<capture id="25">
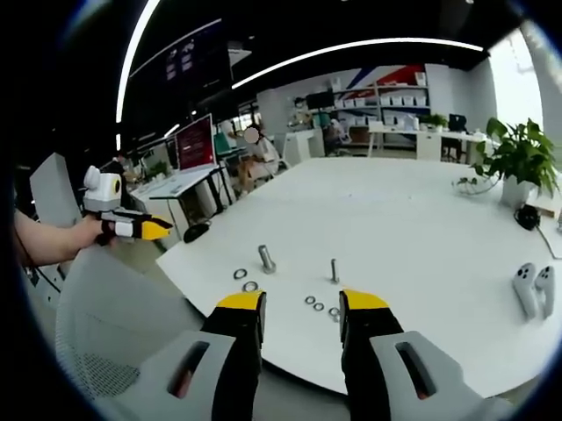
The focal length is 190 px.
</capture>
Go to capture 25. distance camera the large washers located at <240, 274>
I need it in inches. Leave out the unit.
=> 16.3
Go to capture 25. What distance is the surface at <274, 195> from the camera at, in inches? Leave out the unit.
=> 32.4
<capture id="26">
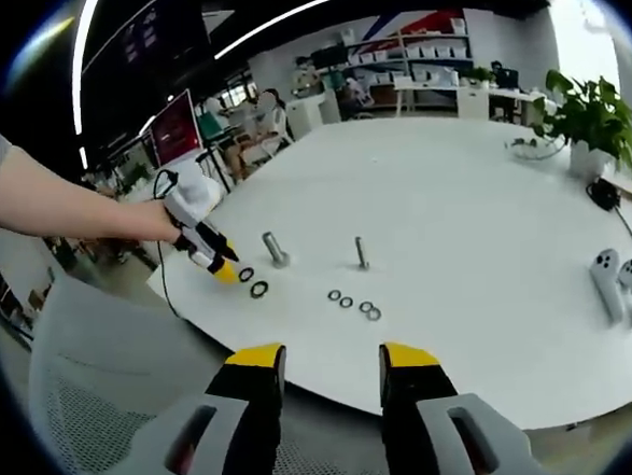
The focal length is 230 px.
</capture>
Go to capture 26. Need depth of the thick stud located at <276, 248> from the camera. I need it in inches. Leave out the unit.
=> 15.1
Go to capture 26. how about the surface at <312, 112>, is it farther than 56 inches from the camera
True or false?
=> true
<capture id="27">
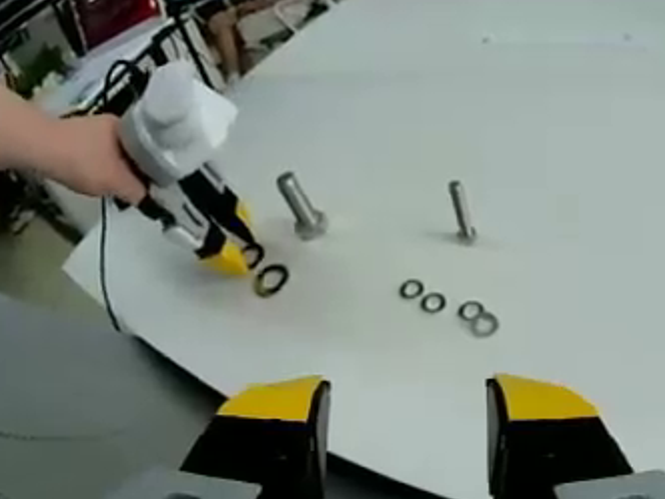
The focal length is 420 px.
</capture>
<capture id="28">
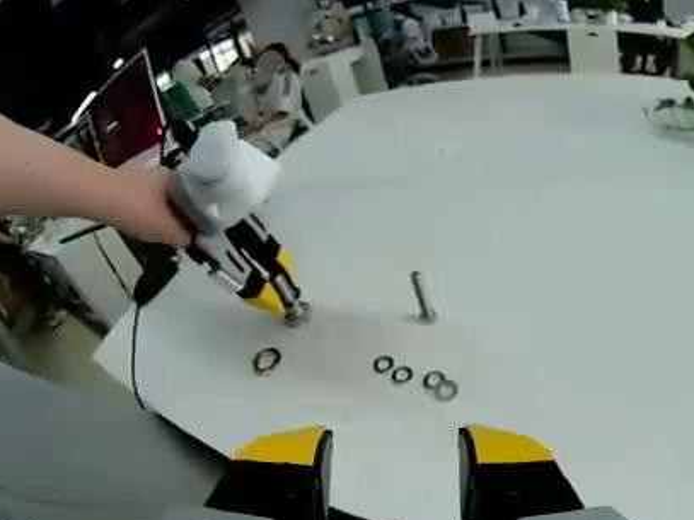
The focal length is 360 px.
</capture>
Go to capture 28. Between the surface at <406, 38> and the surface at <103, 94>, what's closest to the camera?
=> surface at <103, 94>
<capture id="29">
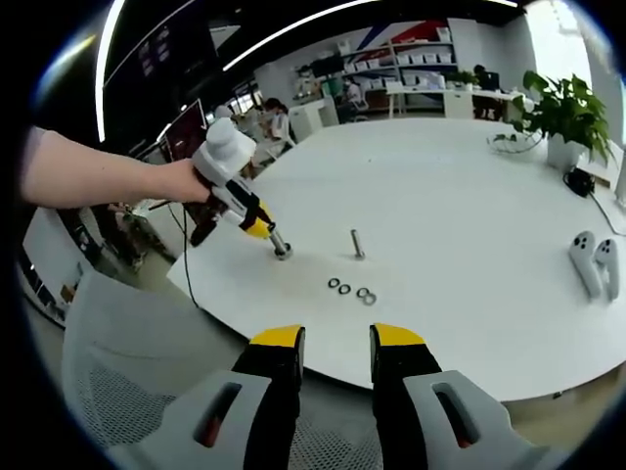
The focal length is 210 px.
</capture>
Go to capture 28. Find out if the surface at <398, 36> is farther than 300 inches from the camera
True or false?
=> false
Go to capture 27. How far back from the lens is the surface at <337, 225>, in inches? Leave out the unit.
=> 16.2
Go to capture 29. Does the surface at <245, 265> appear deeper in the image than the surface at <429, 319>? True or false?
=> true
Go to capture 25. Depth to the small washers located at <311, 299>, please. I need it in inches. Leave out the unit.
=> 12.6
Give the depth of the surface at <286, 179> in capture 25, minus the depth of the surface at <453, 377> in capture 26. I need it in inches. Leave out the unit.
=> 32.0
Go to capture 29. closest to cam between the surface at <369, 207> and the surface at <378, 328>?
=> surface at <378, 328>
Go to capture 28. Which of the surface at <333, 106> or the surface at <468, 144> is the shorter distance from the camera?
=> surface at <468, 144>
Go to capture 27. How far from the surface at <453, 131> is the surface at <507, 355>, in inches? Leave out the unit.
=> 10.8
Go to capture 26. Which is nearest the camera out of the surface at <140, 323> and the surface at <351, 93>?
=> surface at <140, 323>
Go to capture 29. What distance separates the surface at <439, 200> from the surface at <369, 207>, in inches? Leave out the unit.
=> 6.3
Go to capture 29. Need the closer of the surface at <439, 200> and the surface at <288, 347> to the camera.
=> surface at <288, 347>
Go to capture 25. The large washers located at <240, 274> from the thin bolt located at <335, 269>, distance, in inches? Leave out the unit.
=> 8.9
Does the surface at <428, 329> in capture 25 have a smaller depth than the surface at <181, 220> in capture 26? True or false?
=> true
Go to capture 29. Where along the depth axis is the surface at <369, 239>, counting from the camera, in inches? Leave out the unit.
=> 14.9
